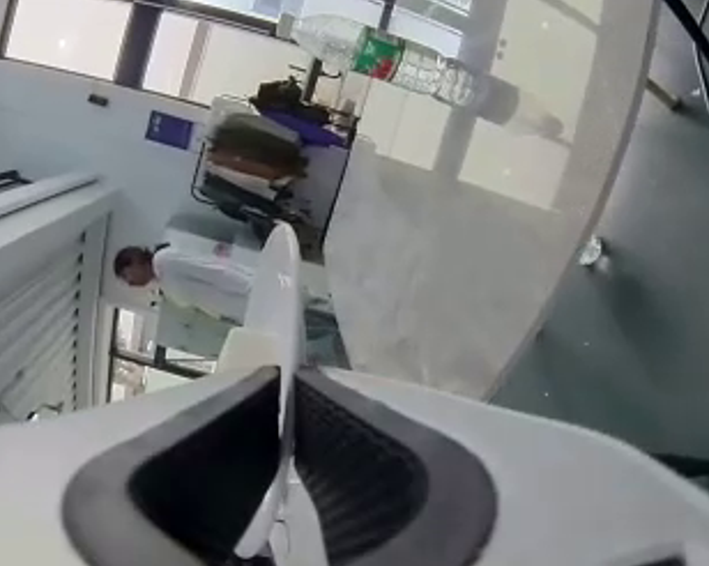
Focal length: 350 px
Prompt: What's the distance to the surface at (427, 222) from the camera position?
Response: The surface at (427, 222) sits about 42.7 cm away.

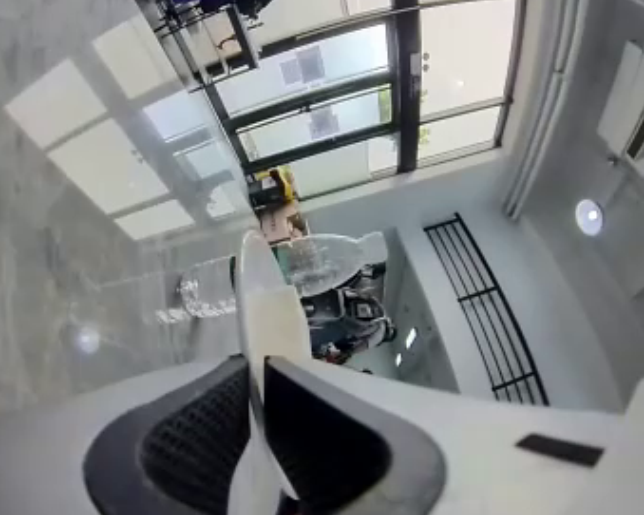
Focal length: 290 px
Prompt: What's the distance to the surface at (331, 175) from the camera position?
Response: The surface at (331, 175) sits about 465.2 cm away.

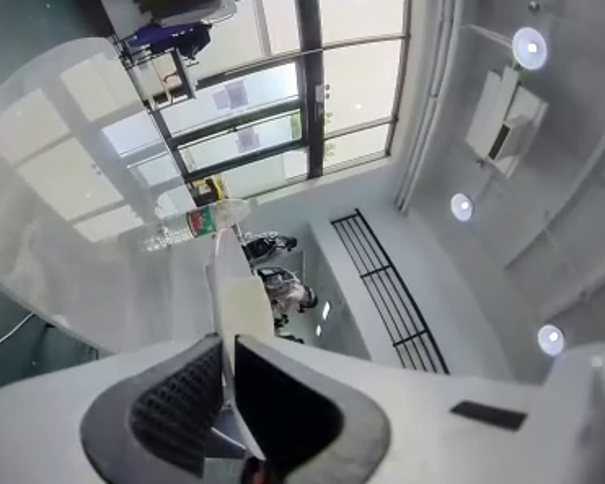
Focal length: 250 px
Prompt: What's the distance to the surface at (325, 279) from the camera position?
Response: The surface at (325, 279) sits about 628.5 cm away.

